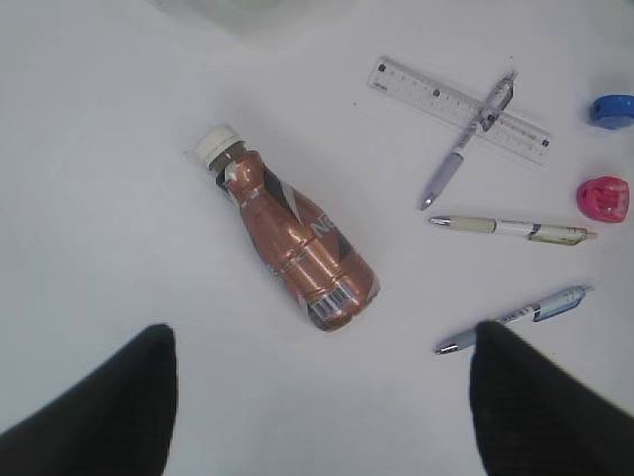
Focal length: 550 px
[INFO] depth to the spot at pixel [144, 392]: 3.9 inches
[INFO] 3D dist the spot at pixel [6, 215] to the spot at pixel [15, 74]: 4.1 inches
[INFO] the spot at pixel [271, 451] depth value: 16.5 inches
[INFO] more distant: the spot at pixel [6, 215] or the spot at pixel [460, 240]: the spot at pixel [460, 240]
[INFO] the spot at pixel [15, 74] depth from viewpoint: 15.9 inches
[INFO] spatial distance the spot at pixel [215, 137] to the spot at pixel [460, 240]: 8.5 inches
